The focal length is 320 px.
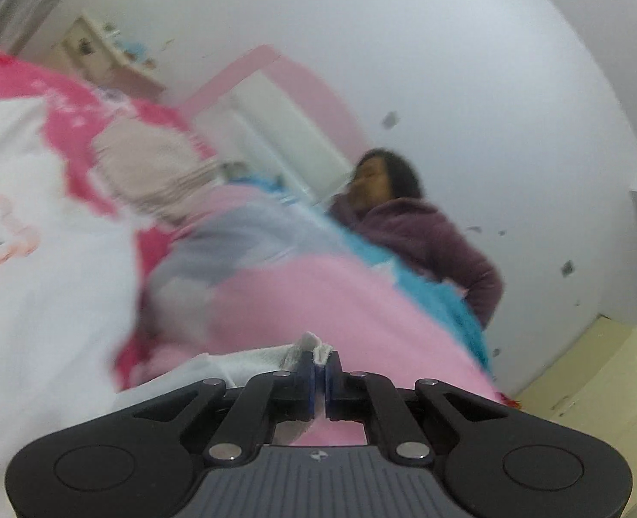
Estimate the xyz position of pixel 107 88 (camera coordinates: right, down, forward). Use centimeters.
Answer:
(-79.9, -67.1, 90.8)

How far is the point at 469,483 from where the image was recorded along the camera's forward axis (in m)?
0.042

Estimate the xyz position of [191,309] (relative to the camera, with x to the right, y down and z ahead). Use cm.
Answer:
(-11.9, 4.5, 28.3)

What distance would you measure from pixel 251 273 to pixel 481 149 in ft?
4.383

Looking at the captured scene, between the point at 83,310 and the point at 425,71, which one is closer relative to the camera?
the point at 83,310

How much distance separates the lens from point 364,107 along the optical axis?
122.1 centimetres

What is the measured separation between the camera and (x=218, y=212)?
14.95 inches

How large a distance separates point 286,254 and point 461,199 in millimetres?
1191

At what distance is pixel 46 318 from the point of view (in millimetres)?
220

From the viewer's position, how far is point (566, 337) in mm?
1359

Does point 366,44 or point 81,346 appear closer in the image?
point 81,346

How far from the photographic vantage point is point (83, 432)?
0.050m

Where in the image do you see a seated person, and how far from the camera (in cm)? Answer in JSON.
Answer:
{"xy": [408, 219], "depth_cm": 83.6}

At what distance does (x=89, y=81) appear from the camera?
0.862m

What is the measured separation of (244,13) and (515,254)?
5.542ft

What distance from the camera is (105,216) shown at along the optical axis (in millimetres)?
412

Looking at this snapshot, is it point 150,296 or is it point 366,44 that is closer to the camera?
point 150,296

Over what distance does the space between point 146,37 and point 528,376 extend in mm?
2646
